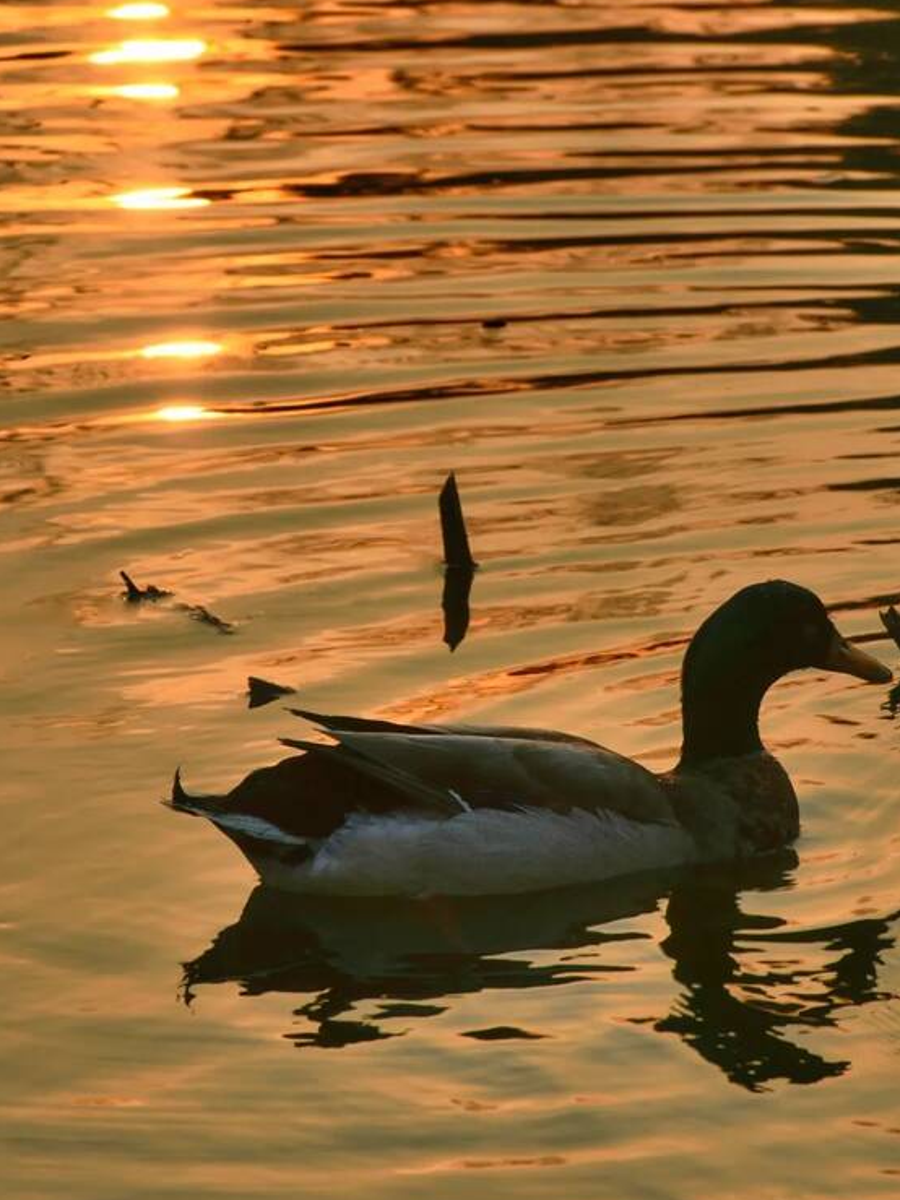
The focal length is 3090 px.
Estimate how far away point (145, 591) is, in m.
11.602
